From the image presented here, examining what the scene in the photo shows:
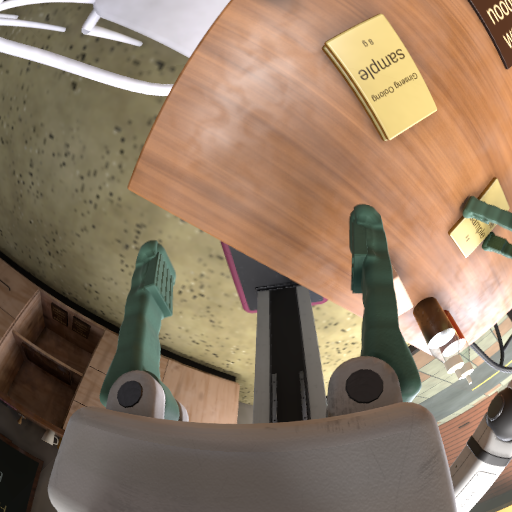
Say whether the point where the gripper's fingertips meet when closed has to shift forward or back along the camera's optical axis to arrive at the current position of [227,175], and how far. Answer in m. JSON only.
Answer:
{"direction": "forward", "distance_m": 0.106}

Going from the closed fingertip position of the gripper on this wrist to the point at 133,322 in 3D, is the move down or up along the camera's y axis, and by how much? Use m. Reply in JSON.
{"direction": "down", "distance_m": 0.033}

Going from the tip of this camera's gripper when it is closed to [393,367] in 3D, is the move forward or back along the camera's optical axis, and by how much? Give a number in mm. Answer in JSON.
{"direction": "back", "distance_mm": 82}

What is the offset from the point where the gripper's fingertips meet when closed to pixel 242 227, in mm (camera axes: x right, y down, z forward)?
(-15, -25, 140)

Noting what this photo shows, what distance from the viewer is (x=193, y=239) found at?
3.837 ft

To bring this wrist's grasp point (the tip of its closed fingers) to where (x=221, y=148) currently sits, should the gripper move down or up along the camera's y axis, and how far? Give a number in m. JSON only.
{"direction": "up", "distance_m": 0.097}

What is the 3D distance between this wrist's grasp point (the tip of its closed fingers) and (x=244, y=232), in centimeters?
14.5

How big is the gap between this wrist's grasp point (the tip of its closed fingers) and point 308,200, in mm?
141

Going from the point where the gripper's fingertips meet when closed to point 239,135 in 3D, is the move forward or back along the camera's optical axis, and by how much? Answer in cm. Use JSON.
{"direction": "forward", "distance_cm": 8.2}

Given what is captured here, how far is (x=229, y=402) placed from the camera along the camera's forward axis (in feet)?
5.345

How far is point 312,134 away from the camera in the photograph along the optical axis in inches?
8.44

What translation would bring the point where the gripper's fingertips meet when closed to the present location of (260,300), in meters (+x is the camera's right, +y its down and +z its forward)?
(0.018, 0.178, 0.817)

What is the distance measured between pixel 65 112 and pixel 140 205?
61.7 centimetres

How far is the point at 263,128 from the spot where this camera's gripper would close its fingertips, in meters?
0.137

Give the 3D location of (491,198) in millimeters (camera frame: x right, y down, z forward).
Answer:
(314, -77, 222)

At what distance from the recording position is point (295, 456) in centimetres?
3.2

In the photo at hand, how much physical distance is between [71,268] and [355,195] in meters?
1.692

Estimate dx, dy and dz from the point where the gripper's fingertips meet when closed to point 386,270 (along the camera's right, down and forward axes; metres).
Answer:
(0.048, 0.012, -0.053)

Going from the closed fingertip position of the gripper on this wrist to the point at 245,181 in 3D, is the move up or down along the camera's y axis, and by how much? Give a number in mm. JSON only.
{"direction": "up", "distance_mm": 68}

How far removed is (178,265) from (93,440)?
4.204 feet
